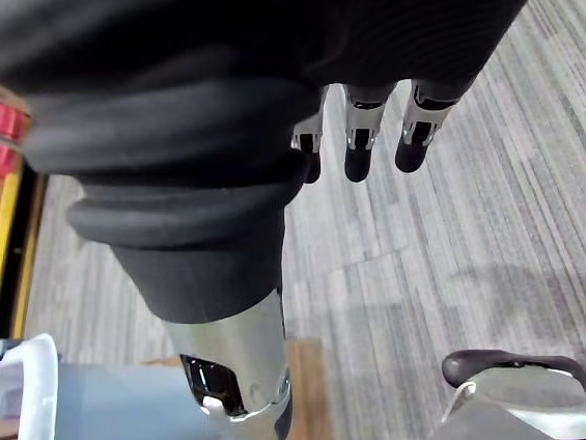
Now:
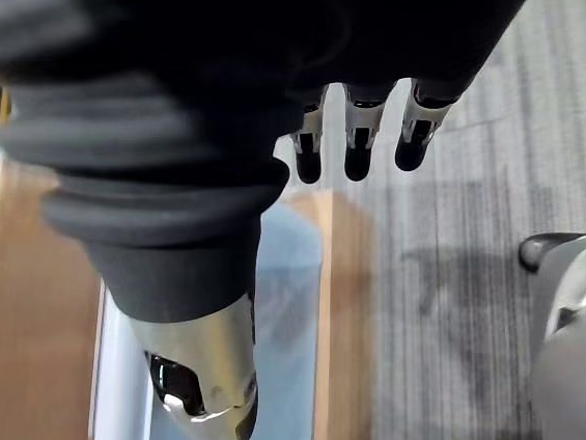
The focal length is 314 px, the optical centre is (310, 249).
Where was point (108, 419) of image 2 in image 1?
out of view
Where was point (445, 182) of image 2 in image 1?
[372, 305]
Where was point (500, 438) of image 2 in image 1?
out of view
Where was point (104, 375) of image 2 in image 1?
out of view
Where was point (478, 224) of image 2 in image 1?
[406, 345]
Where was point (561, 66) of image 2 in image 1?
[443, 200]
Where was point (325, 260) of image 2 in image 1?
hidden
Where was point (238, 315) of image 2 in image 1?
on the gripper
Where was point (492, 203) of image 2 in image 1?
[413, 324]
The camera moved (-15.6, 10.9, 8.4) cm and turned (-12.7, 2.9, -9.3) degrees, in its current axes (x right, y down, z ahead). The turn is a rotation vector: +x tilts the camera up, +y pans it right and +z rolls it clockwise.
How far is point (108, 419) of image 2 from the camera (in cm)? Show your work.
In image 1: out of view, so can't triangulate
Estimated depth ~ 16.4 cm
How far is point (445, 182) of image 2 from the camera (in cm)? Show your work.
In image 1: (372, 305)
Lens distortion: small
With the camera's turn undone = (372, 305) rotated by (12.7, -2.9, 9.3) degrees = (351, 243)
Disparity in x = 351 - 445 = -94 px
Pixels from centre = 351 - 310 = 41 px
Depth = (focal length * move right - pixels from centre * move ahead) / disparity = (314 * (-15.6) - 41 * 8.4) / (-94) = (-4898.4 - 344.4) / (-94) = -5242.8 / (-94) = 55.8 cm
